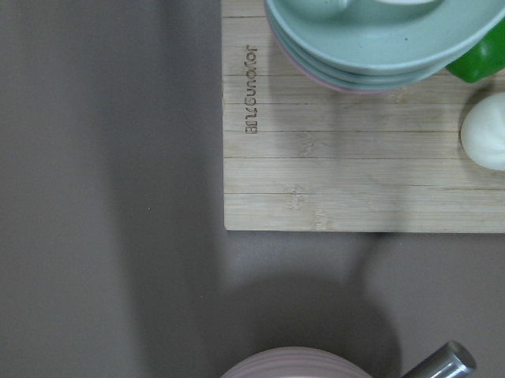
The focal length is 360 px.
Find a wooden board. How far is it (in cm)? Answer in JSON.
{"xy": [325, 159], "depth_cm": 30.7}
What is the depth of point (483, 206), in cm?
30.9
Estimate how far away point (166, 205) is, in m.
0.331
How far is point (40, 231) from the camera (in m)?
0.341
